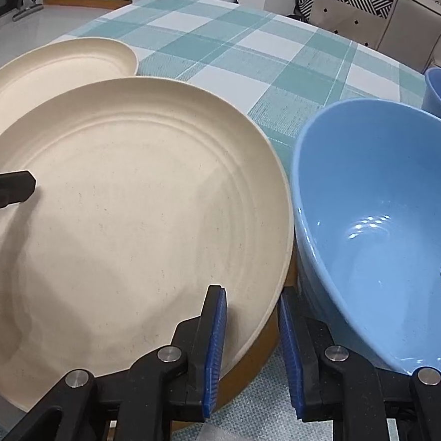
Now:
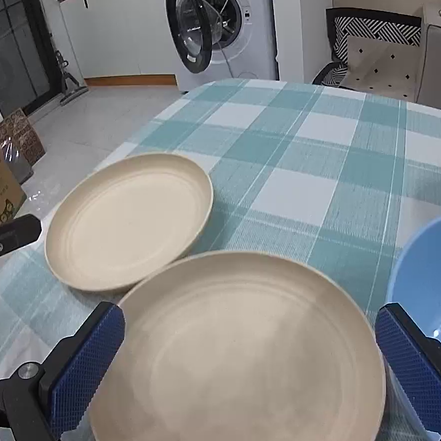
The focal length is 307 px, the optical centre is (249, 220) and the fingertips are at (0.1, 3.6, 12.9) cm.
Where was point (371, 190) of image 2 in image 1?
[304, 99]
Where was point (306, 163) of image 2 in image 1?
[241, 66]
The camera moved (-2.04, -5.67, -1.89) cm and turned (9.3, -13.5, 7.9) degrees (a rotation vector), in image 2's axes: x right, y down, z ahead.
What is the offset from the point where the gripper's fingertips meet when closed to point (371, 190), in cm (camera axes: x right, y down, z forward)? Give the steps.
Same point in image 1: (304, 99)
Lens distortion: too large to triangulate
Depth by eye ≈ 31.6 cm
Right of the camera ≈ 13.3 cm
Down from the camera ≈ -3.3 cm
From the fingertips = (right, down, depth) − fingertips = (13.3, -3.3, 31.6) − (0.1, 3.6, 12.9) = (13.2, -6.9, 18.7) cm
If I closed now, would that point be between the fingertips? no
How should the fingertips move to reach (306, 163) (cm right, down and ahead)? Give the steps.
Same point in image 1: (241, 66)
Lens distortion: too large to triangulate
Depth by eye ≈ 35.9 cm
Right of the camera ≈ 6.8 cm
Down from the camera ≈ -6.8 cm
From the fingertips = (right, down, depth) − fingertips = (6.8, -6.8, 35.9) − (0.1, 3.6, 12.9) = (6.7, -10.4, 23.0) cm
If I closed now, would that point be between the fingertips? no
